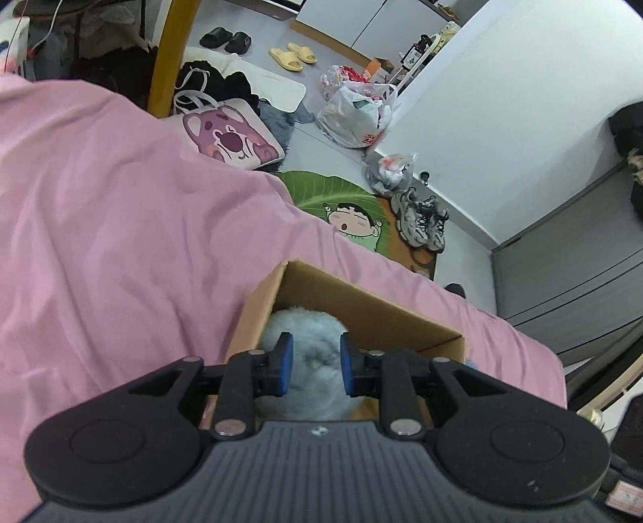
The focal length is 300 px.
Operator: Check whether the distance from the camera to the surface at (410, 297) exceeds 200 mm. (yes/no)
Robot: yes
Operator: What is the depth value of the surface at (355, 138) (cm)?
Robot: It's 115.6 cm away.
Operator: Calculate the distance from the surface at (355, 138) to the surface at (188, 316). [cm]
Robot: Straight line: 112.6 cm.
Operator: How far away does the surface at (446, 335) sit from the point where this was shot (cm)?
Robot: I'd estimate 21.4 cm.
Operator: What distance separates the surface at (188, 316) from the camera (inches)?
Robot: I'd estimate 8.8 in.
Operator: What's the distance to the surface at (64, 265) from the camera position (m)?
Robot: Looks like 0.180 m.
